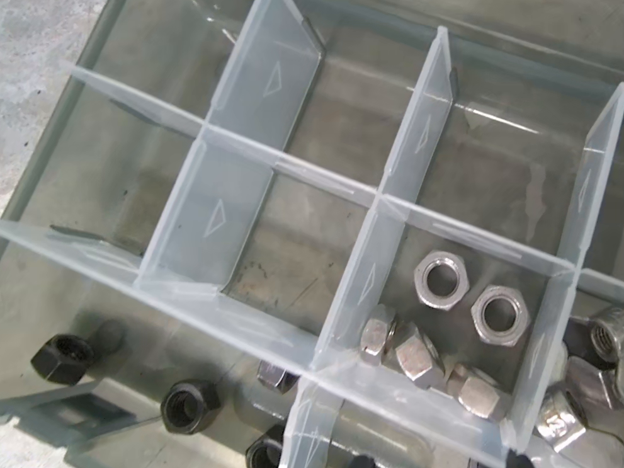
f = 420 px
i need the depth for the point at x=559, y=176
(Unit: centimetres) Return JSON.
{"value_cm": 17.5}
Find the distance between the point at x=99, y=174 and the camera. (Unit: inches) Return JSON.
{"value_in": 9.5}
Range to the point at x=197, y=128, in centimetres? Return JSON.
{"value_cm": 19.6}
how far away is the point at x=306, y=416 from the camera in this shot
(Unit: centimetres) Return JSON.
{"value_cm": 15.6}
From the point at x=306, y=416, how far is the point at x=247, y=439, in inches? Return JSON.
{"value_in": 2.7}
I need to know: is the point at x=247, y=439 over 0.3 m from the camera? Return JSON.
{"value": false}
